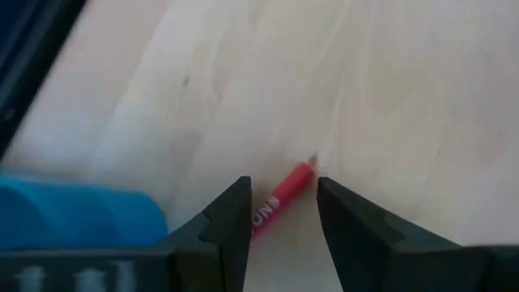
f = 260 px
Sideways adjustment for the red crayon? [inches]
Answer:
0.1 inches right
